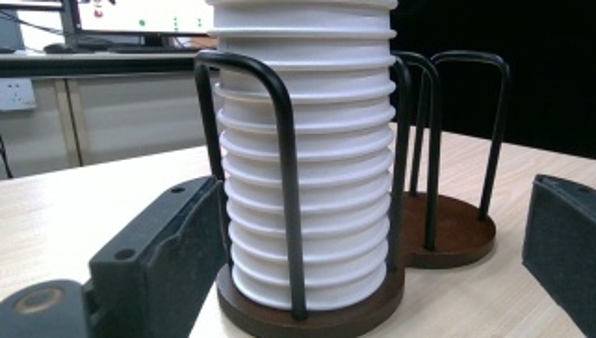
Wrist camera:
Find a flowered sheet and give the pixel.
flowered sheet not found
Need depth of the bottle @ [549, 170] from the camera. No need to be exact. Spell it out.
can't see any bottle
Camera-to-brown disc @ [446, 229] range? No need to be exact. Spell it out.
twenty-eight centimetres
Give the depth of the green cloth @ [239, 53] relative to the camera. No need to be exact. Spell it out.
not in view
